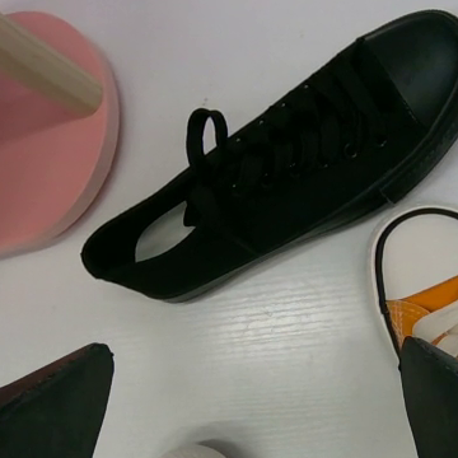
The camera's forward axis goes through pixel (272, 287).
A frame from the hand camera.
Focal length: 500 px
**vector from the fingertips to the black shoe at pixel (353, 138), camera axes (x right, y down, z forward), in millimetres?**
(49, -100, 123)

